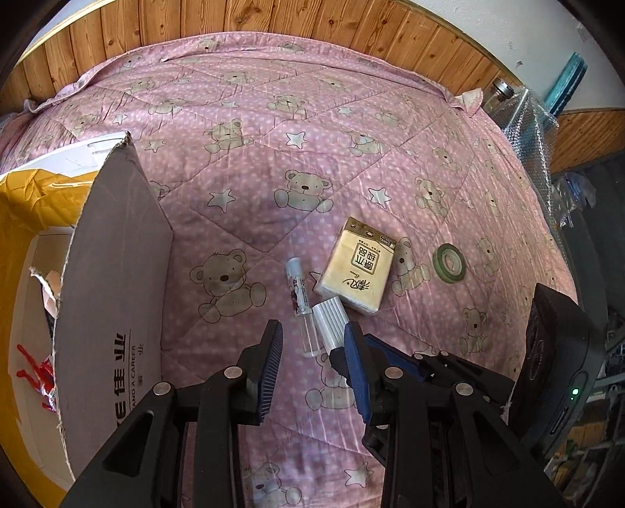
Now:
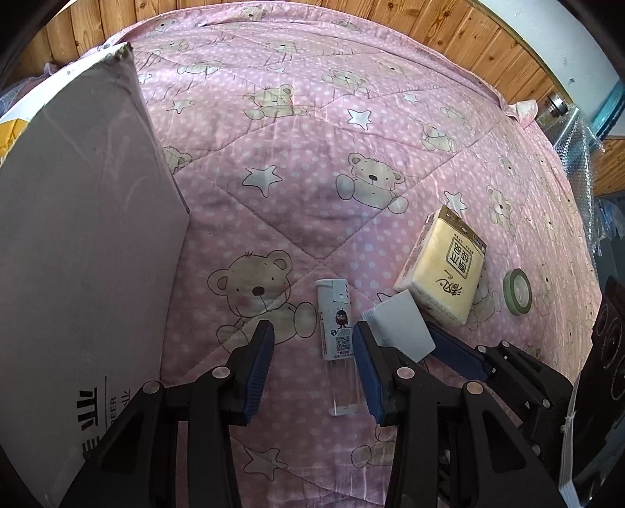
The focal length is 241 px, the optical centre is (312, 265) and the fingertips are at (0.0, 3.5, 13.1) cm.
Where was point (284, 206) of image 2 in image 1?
[238, 217]
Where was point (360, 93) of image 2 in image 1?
[299, 115]
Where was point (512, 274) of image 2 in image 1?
[440, 248]
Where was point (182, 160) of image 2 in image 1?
[162, 191]
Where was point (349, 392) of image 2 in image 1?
[297, 345]
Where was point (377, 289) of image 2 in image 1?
[308, 270]
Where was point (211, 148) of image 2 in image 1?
[182, 180]
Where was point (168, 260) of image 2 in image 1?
[162, 263]
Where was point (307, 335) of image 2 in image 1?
[260, 305]
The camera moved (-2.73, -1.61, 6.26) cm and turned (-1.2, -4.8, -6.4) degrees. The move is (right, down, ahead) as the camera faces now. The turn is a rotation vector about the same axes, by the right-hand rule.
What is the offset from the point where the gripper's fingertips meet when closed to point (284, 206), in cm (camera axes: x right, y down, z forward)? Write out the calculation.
In image 1: (238, 217)
Lens distortion: too large to triangulate
Estimated depth ≈ 15.8 cm
Right of the camera = (x - centre x) * depth / focal length = (284 - 312) * 15.8 / 241 = -1.8 cm
Down from the camera = (y - centre y) * depth / focal length = (206 - 265) * 15.8 / 241 = -3.9 cm
From the fingertips = (right, down, depth) - fingertips = (-1.8, -3.9, 15.8) - (0.0, 3.5, 13.1) = (-1.8, -7.4, 2.7) cm
Is that point where the fingertips would close? no
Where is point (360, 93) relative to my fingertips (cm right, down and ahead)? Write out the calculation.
In image 1: (299, 115)
Lens distortion: too large to triangulate
Estimated depth ≈ 22.4 cm
Right of the camera ≈ 5.6 cm
Down from the camera ≈ -20.0 cm
From the fingertips = (right, down, depth) - fingertips = (5.6, -20.0, 22.4) - (0.0, 3.5, 13.1) = (5.6, -23.5, 9.3) cm
Is that point where the fingertips would close? no
